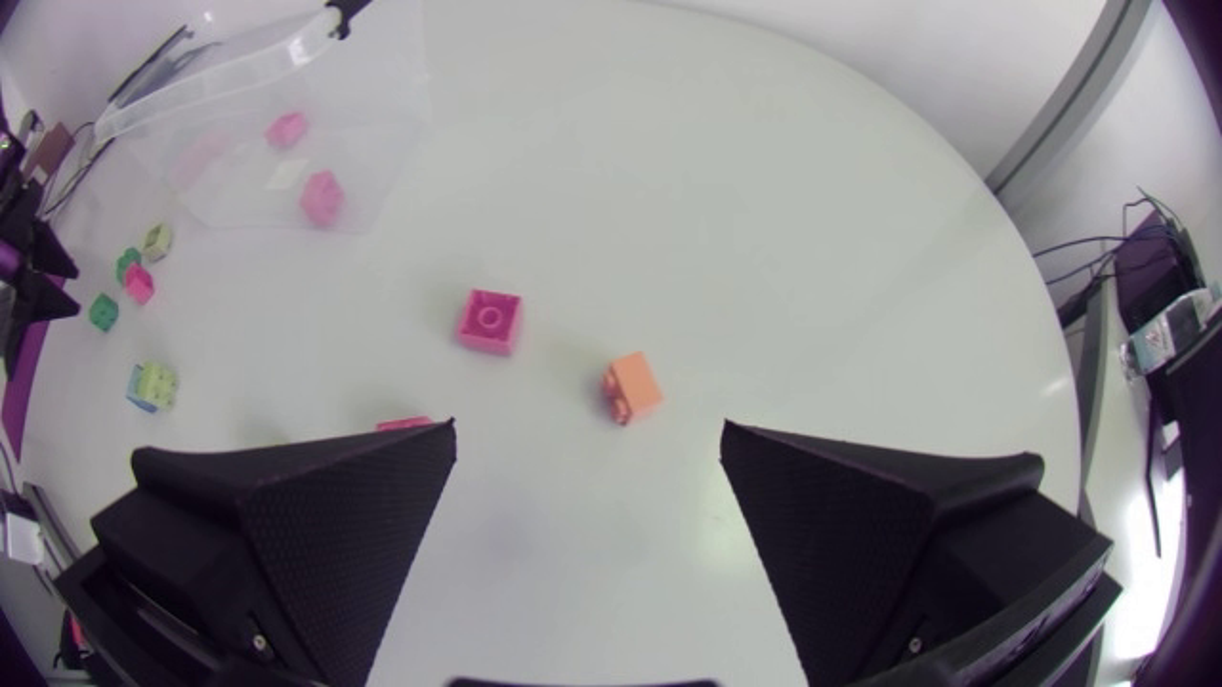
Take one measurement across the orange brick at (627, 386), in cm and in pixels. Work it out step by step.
Actual span ~ 3.3 cm
Edges: (614, 359), (642, 415)
Span in pixels = sqrt((642 - 614)**2 + (415 - 359)**2) = 63 px
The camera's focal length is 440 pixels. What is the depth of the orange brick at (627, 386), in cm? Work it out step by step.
Distance from the camera = focal length * actual span / span in pixels = 440 * 3.3 / 63 = 23.0 cm
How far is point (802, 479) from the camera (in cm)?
6.9
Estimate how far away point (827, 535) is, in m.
0.059
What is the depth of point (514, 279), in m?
0.286
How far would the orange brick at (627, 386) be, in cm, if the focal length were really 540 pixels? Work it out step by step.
Distance from the camera = focal length * actual span / span in pixels = 540 * 3.3 / 63 = 28.3 cm
